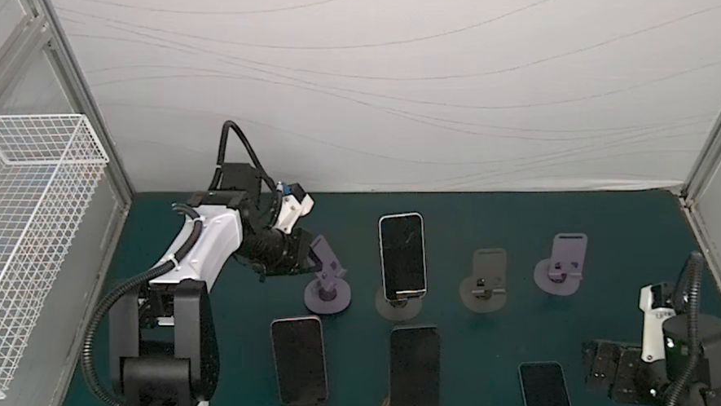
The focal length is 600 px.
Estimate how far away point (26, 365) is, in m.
0.636
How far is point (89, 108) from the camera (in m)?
1.086
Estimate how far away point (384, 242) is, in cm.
98.5
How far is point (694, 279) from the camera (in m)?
0.557
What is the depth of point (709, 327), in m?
0.587
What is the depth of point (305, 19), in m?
0.982
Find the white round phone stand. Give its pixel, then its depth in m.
(402, 307), 1.065 m
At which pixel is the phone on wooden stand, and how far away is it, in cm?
(415, 349), 82.5 cm
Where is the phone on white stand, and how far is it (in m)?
(400, 236), 0.980 m
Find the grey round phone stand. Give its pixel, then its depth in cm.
(483, 290), 104.1 cm
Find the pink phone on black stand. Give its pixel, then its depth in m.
(296, 346), 0.844 m
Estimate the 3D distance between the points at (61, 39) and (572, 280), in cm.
97.4
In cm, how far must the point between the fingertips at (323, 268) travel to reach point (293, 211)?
11.3
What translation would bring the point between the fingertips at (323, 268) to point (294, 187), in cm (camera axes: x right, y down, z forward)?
-4.2, -13.2, -3.9
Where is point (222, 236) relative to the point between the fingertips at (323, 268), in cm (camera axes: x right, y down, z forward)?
-8.9, -4.8, -29.2
